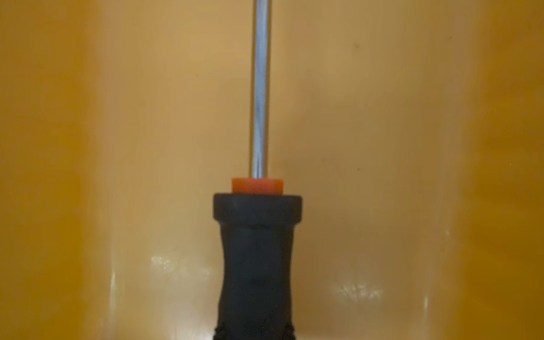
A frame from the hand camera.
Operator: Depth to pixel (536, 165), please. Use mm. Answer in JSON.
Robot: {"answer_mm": 87}
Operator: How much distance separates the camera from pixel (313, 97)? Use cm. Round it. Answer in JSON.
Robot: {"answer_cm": 12}
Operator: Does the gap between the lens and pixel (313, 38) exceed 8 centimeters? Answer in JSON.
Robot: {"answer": true}
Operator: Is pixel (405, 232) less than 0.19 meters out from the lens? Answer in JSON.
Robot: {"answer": true}
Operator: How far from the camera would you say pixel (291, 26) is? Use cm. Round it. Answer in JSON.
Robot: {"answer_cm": 11}
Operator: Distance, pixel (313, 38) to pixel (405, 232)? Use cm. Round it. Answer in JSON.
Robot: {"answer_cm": 8}
